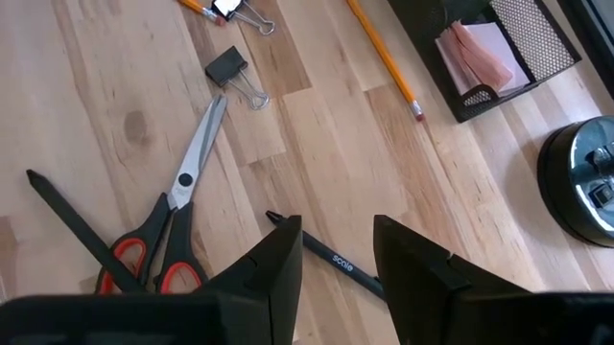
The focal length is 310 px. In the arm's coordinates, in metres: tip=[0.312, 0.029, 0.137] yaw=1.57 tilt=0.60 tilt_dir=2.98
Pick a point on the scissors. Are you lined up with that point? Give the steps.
Scissors: pixel (174, 206)
Going straight down, the gripper lands at: (305, 238)
Offset right in the picture ≈ -0.103 m
Offset up in the picture ≈ 0.022 m
Picture right, in the arm's axes = (cos(yaw), sin(yaw)) = (cos(1.57), sin(1.57)) = (0.001, 1.000)
Picture up, in the arm's axes = (-sin(yaw), cos(yaw)) = (-1.000, 0.001)
Move = offset right × picture right + offset up × picture up = -0.103 × (0.001, 1.000) + 0.022 × (-1.000, 0.001) = (-0.022, -0.103) m
New position = tip + move = (0.312, 0.029) + (-0.022, -0.103) = (0.290, -0.074) m
Length of the move = √((-0.022)² + (-0.103)²) = 0.105 m
Lined up (within 0.02 m)? 0.105 ≥ 0.02, so no
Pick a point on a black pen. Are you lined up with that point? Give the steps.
Black pen: pixel (369, 282)
Going straight down, the gripper lands at: (305, 238)
Offset right in the picture ≈ 0.052 m
Offset up in the picture ≈ -0.035 m
Picture right, in the arm's axes = (cos(yaw), sin(yaw)) = (cos(1.57), sin(1.57)) = (0.001, 1.000)
Picture up, in the arm's axes = (-sin(yaw), cos(yaw)) = (-1.000, 0.001)
Move = offset right × picture right + offset up × picture up = 0.052 × (0.001, 1.000) + (-0.035) × (-1.000, 0.001) = (0.035, 0.052) m
New position = tip + move = (0.312, 0.029) + (0.035, 0.052) = (0.347, 0.081) m
Length of the move = √(0.035² + 0.052²) = 0.063 m
Lined up (within 0.02 m)? 0.063 ≥ 0.02, so no
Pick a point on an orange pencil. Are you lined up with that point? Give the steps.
Orange pencil: pixel (380, 47)
Going straight down, the gripper lands at: (305, 238)
Offset right in the picture ≈ 0.070 m
Offset up in the picture ≈ 0.181 m
Picture right, in the arm's axes = (cos(yaw), sin(yaw)) = (cos(1.57), sin(1.57)) = (0.001, 1.000)
Picture up, in the arm's axes = (-sin(yaw), cos(yaw)) = (-1.000, 0.001)
Move = offset right × picture right + offset up × picture up = 0.070 × (0.001, 1.000) + 0.181 × (-1.000, 0.001) = (-0.181, 0.070) m
New position = tip + move = (0.312, 0.029) + (-0.181, 0.070) = (0.131, 0.099) m
Length of the move = √((-0.181)² + 0.070²) = 0.194 m
Lined up (within 0.02 m)? 0.194 ≥ 0.02, so no
